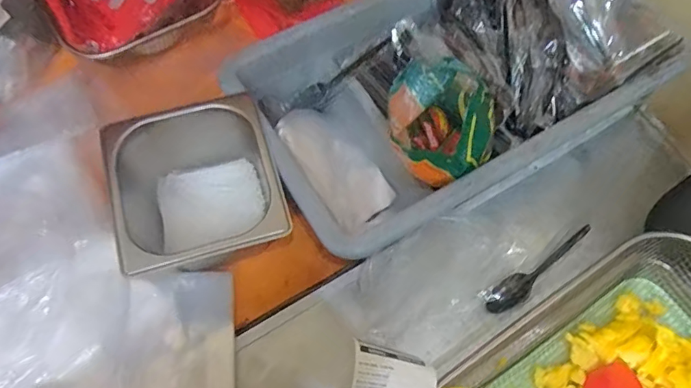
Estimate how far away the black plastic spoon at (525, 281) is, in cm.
54.1
